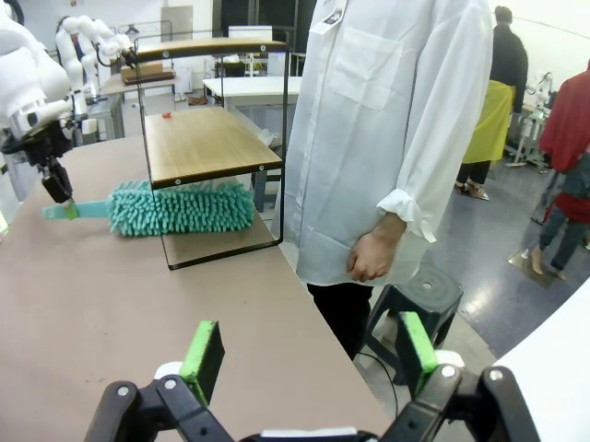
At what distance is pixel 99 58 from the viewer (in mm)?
1969

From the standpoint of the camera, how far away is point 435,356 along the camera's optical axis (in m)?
0.100

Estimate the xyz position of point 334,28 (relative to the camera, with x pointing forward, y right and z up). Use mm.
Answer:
(528, 71, 370)

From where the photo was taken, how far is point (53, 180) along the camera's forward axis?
46.0cm

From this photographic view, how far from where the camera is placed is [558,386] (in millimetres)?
347

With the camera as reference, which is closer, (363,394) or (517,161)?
(363,394)

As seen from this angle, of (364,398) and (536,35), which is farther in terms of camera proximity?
(536,35)

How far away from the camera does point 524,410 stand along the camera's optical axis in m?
0.067

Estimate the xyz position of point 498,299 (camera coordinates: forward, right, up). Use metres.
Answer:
(1.637, 1.167, -0.401)

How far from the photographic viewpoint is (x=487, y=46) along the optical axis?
1.312 ft

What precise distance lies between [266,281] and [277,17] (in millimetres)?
7499

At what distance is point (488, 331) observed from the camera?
145.5 centimetres

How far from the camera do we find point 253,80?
219.1 centimetres

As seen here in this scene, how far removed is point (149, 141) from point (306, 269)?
43.6 cm

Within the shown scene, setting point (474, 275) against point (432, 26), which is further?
point (474, 275)

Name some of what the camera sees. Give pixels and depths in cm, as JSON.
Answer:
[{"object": "teal microfibre duster", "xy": [180, 208], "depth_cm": 60.0}, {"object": "white coat", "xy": [397, 111], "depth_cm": 52.9}]

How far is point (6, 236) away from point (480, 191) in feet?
10.510

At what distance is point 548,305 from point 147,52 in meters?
2.237
